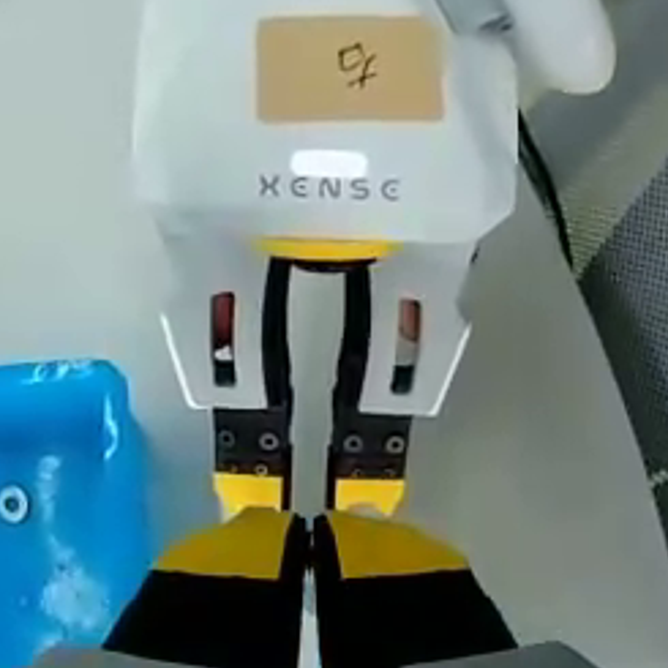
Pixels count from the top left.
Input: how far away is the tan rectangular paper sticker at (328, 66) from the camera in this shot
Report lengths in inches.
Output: 3.0 in.
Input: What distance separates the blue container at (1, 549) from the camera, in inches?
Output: About 7.5 in from the camera.
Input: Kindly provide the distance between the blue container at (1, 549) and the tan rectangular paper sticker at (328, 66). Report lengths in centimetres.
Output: Close to 22.8 cm.
